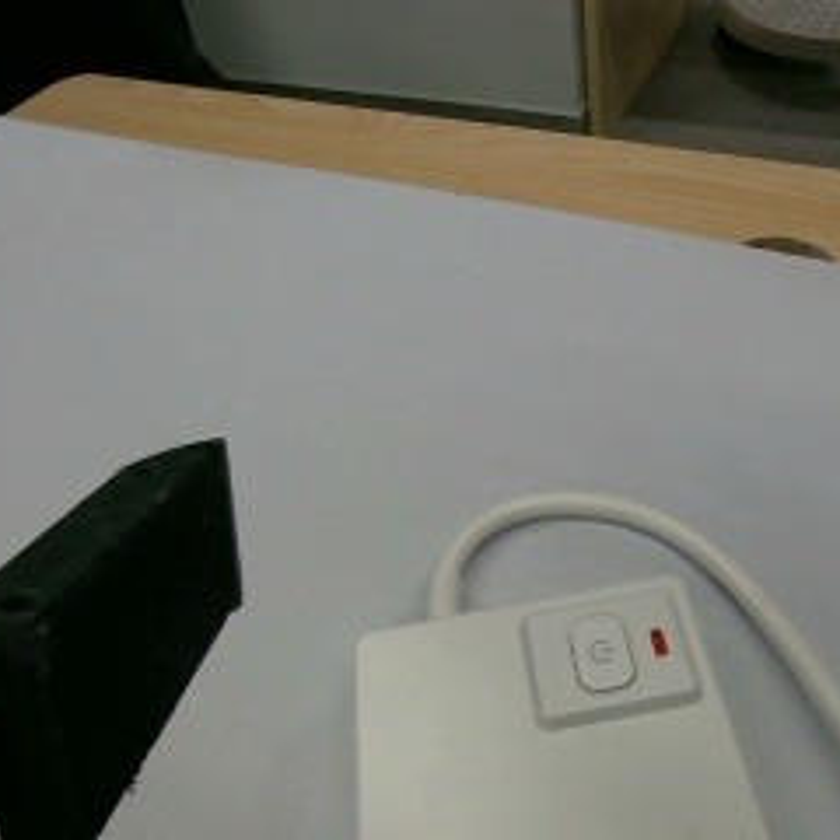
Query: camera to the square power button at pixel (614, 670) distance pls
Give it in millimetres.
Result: 177
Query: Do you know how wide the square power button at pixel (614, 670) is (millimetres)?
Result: 37
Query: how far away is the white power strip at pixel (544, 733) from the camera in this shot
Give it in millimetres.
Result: 172
